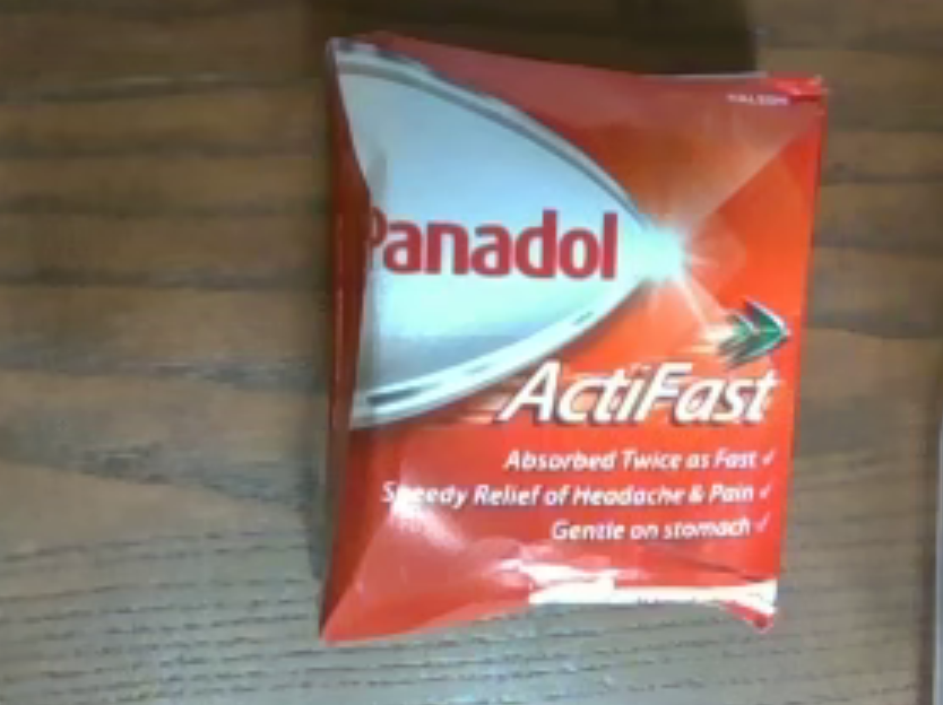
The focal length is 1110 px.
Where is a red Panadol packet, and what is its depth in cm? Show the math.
Pixel: (568, 201)
Opposite edges: (570, 601), (577, 69)
Apparent span = sqrt((577 - 570)^2 + (601 - 69)^2) = 532 px
Actual span ≈ 7.4 cm
Depth = focal length * actual span / apparent span = 1110 * 7.4 / 532 = 15.4 cm
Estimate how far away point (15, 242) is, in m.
0.17
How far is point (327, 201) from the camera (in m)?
0.18
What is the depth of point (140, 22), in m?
0.17
